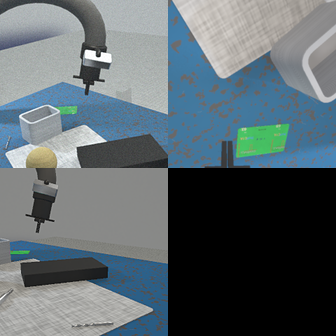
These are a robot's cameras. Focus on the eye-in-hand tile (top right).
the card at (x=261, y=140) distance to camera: 25.1 cm
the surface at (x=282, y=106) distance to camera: 24.9 cm
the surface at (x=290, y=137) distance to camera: 27.3 cm
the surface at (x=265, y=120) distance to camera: 24.4 cm
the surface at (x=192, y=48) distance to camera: 17.9 cm
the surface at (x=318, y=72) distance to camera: 23.0 cm
